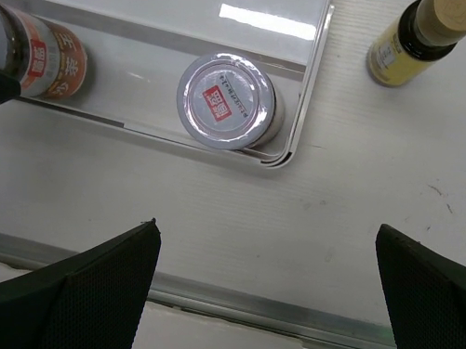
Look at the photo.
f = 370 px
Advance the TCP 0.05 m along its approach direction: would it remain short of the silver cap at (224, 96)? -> Yes
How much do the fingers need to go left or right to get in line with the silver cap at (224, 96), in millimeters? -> 30 mm left
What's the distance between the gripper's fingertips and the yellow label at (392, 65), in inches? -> About 6.7 in
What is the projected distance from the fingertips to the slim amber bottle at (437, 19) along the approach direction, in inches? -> About 3.5 in
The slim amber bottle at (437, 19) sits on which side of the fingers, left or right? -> Right
